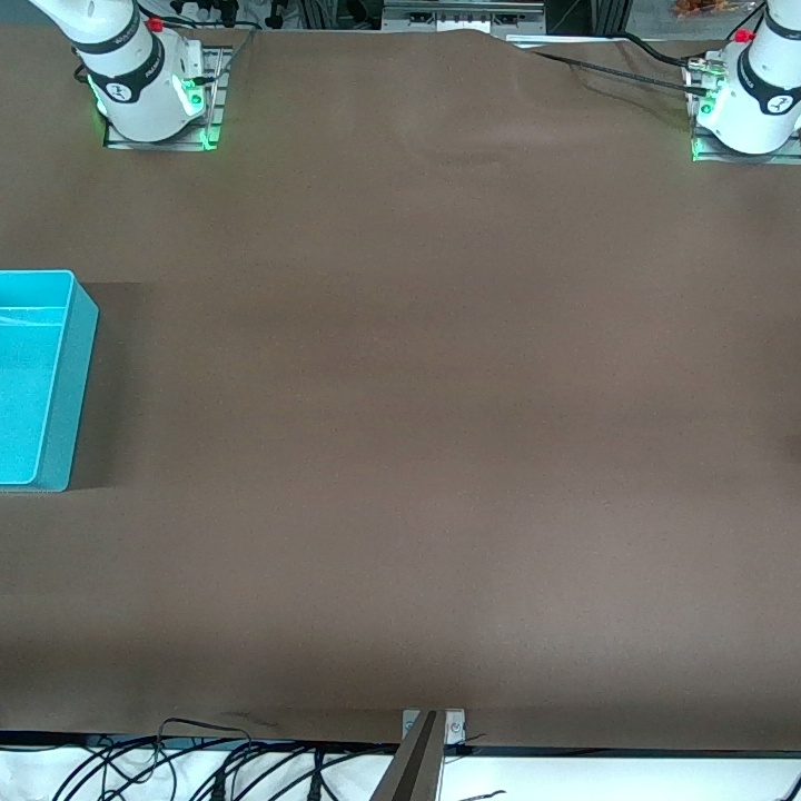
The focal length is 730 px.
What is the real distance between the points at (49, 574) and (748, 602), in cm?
98.0
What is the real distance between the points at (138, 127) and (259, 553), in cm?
75.2
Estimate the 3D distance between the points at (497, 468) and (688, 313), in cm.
39.7
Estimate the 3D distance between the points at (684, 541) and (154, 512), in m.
0.76
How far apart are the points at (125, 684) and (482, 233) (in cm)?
85.2
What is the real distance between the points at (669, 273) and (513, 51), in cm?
47.9
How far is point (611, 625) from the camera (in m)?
1.00
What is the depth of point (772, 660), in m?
0.99
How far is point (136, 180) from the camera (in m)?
1.23
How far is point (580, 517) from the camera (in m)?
1.05
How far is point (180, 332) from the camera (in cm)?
114.3
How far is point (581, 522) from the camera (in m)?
1.04
